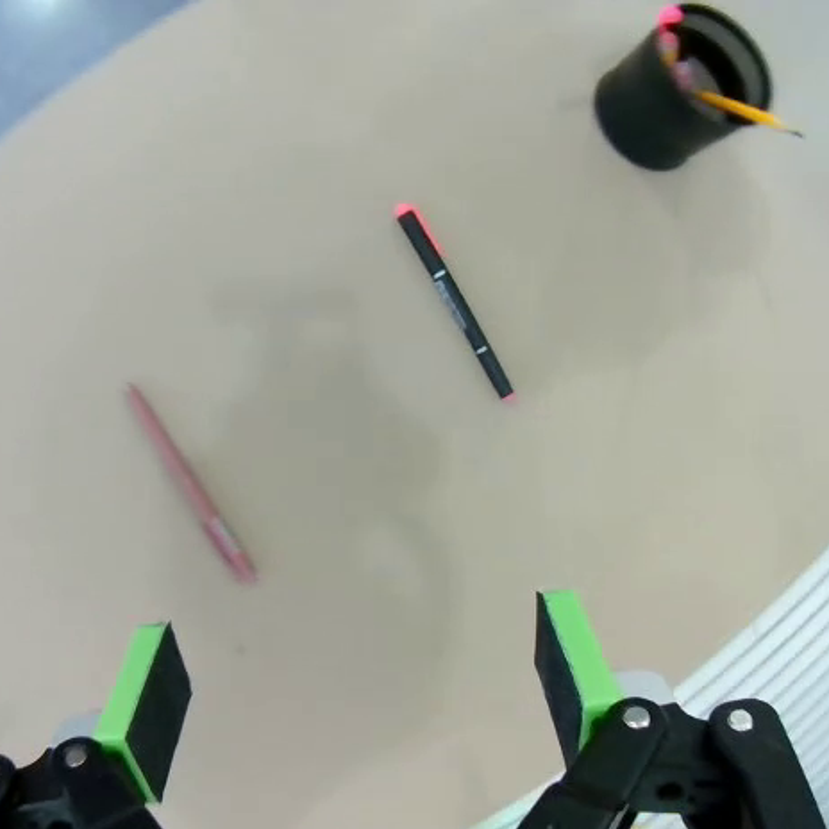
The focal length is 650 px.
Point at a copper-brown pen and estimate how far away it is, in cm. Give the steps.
Location: (188, 485)
Edge pixels: (127, 390), (250, 581)
Size in pixels = sqrt((250 - 127)**2 + (581 - 390)**2) = 227 px
Actual size ~ 14.2 cm
Depth = focal length * actual size / size in pixels = 650 * 14.2 / 227 = 40.7 cm
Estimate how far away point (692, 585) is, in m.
0.413
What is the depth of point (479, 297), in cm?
39.1
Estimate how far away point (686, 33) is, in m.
0.301
